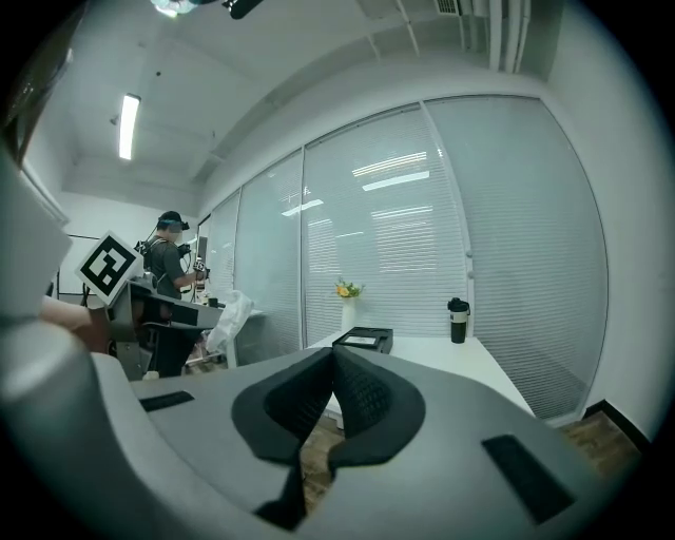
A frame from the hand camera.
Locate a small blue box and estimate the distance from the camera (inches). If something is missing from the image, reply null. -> null
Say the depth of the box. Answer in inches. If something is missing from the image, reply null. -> about 24 inches
